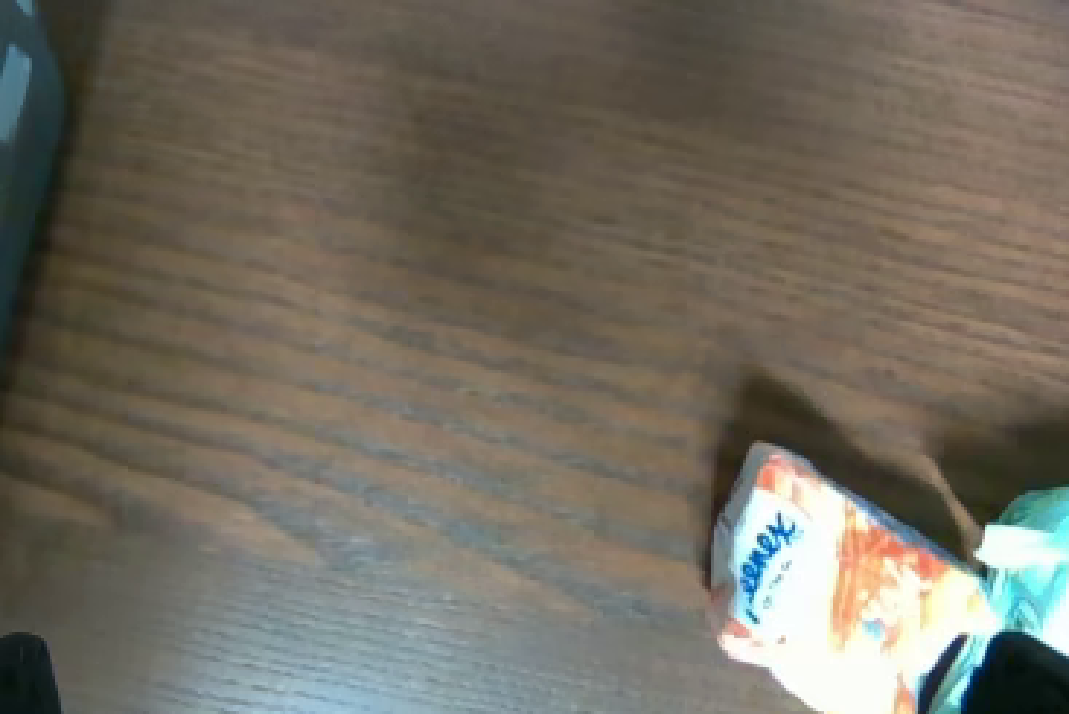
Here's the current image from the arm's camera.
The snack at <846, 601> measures 2.3 inches across.
